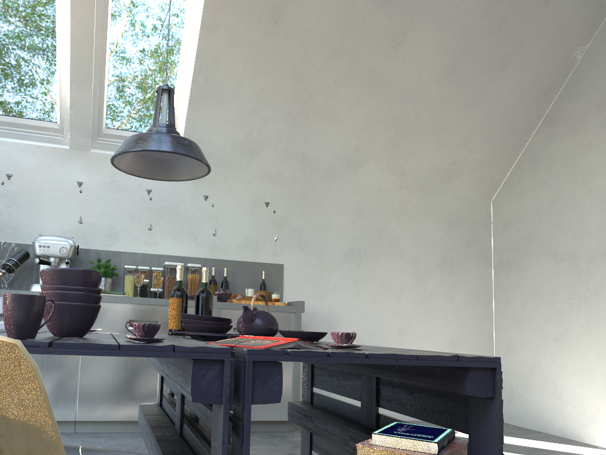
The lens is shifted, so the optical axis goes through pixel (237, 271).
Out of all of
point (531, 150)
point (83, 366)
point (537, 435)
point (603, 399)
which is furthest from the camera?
point (531, 150)

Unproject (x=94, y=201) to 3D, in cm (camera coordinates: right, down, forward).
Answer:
(-128, -62, 461)

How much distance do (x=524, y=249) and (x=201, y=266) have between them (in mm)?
3267

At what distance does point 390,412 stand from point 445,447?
4263mm

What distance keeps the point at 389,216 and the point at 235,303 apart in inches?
83.0

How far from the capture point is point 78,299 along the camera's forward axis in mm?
1574

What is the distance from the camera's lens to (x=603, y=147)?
4.44m

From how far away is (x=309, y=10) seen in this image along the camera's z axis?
4113 mm

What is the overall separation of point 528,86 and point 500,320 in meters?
2.33

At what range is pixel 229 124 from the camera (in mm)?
4658

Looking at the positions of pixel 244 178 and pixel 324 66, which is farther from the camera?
pixel 244 178

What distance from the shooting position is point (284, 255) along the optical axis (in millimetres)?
5021

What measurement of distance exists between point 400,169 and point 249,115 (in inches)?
67.1

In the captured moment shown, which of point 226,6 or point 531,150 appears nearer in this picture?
point 226,6

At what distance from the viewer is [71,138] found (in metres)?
4.53

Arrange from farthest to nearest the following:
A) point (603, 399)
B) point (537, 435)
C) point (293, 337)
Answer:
point (537, 435)
point (603, 399)
point (293, 337)

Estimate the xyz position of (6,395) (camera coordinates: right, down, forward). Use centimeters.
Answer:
(-36, 19, 80)

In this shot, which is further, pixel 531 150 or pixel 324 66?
pixel 531 150

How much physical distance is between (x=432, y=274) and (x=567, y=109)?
6.41 feet

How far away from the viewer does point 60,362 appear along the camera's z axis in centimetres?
390

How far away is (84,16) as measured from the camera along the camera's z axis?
12.8 feet

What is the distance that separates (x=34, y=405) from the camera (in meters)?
0.80

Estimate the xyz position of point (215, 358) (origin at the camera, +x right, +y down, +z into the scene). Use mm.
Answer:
(-62, 216, 1289)
